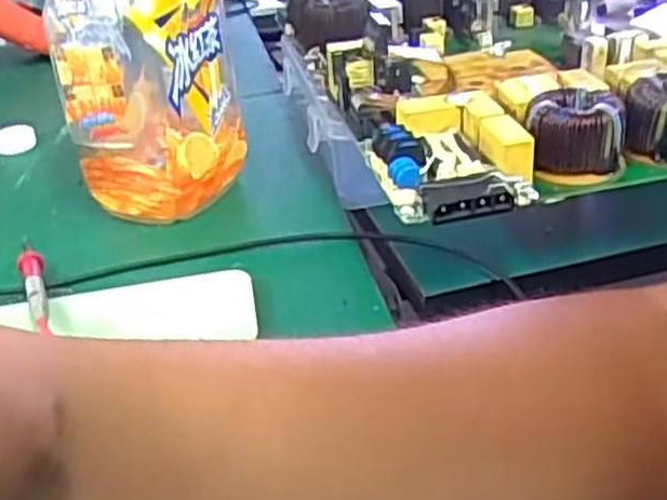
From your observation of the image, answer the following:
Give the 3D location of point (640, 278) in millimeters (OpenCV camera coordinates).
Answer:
(171, 16, 452)

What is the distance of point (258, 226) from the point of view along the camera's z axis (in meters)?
0.47

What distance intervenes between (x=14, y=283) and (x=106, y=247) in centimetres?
6.0

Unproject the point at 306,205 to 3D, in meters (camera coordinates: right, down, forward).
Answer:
(-0.016, -0.027, 0.506)

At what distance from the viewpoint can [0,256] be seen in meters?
0.48

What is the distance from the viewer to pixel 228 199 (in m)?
0.51

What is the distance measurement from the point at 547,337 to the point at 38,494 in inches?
6.76

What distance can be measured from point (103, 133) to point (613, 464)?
33.7 centimetres

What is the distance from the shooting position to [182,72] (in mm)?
459

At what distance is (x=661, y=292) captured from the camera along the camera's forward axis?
0.997 ft

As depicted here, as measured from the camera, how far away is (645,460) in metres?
0.26

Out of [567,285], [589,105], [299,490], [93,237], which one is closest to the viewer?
[299,490]

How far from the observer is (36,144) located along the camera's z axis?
641 mm

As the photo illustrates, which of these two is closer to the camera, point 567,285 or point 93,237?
point 567,285

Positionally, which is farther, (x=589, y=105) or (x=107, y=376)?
(x=589, y=105)

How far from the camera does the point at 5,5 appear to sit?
812 mm

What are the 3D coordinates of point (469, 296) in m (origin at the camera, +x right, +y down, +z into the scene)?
(0.072, 0.024, 0.428)

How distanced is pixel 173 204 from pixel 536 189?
215 millimetres

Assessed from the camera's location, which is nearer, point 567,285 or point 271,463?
point 271,463

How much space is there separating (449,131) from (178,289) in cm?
16.0

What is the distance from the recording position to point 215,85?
495 millimetres

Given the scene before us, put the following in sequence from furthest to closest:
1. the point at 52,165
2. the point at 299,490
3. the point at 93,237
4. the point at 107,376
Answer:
1. the point at 52,165
2. the point at 93,237
3. the point at 299,490
4. the point at 107,376

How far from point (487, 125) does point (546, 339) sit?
0.523 ft
